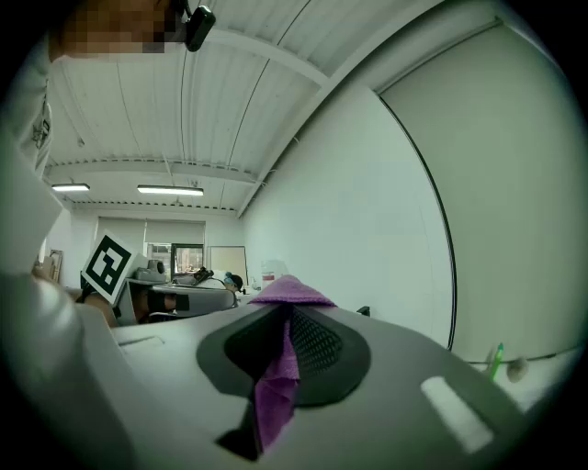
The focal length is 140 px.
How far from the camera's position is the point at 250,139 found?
173.1cm

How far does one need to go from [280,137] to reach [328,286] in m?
1.932

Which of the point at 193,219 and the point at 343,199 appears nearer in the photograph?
the point at 343,199

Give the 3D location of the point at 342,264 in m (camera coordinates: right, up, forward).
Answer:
(0.378, -0.249, 1.052)

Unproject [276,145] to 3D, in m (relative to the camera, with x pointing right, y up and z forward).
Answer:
(-0.257, 1.235, 1.748)

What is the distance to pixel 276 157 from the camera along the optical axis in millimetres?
1879

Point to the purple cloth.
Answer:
(278, 367)

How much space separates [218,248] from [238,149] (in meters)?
2.874

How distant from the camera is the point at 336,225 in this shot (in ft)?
3.666

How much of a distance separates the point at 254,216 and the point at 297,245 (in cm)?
197.3

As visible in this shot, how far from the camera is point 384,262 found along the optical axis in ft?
2.525

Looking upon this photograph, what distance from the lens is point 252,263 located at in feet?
10.706

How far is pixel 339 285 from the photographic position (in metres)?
1.058

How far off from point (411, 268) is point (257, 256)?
2674 millimetres

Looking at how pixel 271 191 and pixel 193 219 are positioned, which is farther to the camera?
pixel 193 219

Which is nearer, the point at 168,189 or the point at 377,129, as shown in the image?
the point at 377,129

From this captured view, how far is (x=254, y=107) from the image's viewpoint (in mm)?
1251

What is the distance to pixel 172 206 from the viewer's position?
3325 millimetres
